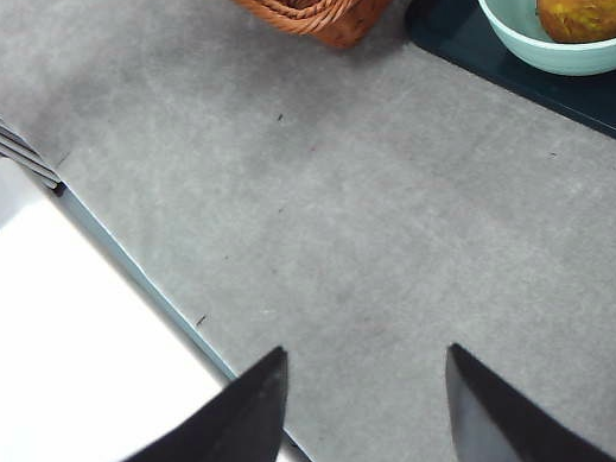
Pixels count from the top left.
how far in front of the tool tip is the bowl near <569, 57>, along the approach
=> 190 mm
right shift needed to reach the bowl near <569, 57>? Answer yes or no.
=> Yes
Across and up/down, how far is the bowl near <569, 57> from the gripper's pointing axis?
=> Right: 106 mm and up: 57 mm
